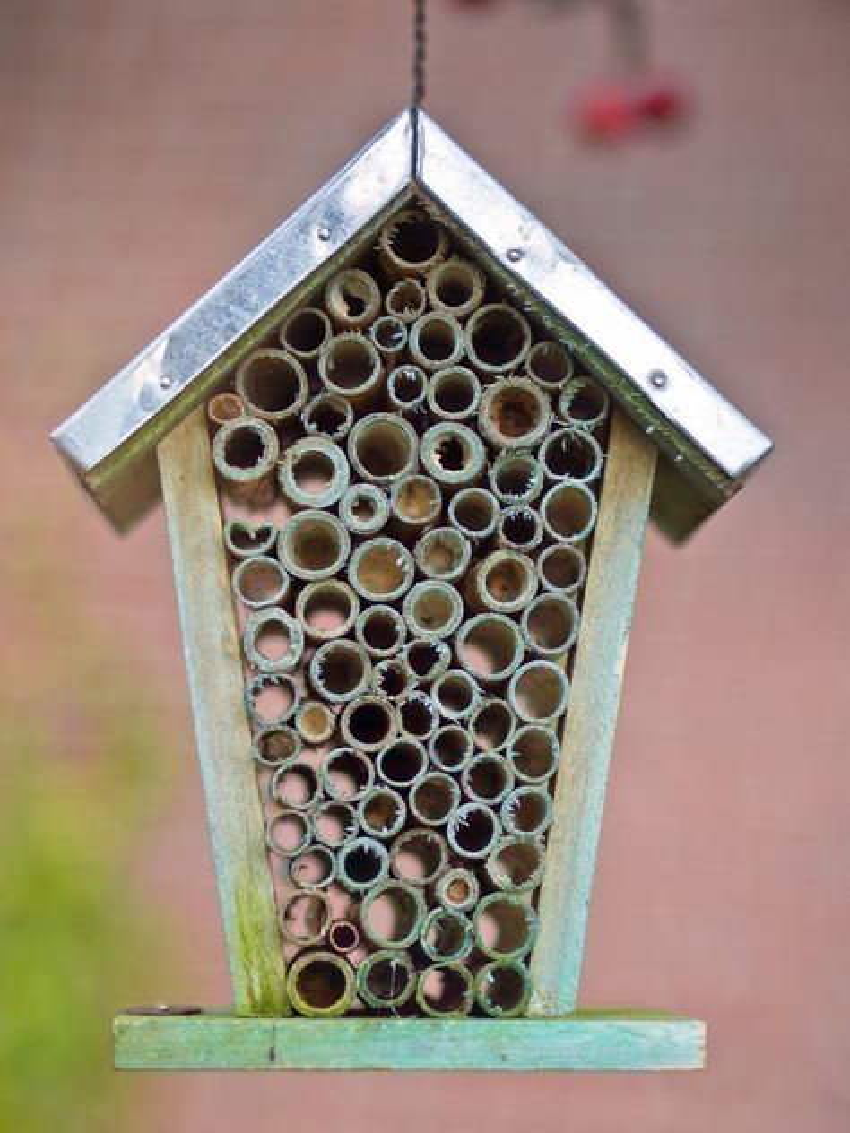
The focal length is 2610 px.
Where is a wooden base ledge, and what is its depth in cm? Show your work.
Location: (411, 1042)
Endpoints: (115, 1042), (702, 1042)
Size in the image = 702 - 115 = 587 px
Actual size ≈ 14.4 cm
Depth = focal length · actual size / size in the image = 2610 · 14.4 / 587 = 64.0 cm
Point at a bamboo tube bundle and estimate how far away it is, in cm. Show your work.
Location: (409, 617)
Endpoints: (409, 208), (409, 1011)
Size in the image = 1011 - 208 = 803 px
Actual size ≈ 20.4 cm
Depth = focal length · actual size / size in the image = 2610 · 20.4 / 803 = 66.3 cm
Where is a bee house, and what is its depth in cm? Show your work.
Location: (406, 612)
Endpoints: (398, 1063), (413, 110)
Size in the image = √((413 - 398)² + (1063 - 110)²) = 953 px
Actual size ≈ 24.1 cm
Depth = focal length · actual size / size in the image = 2610 · 24.1 / 953 = 66.0 cm
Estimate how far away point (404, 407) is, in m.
0.660
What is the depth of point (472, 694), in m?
0.659
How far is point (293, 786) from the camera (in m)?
0.669
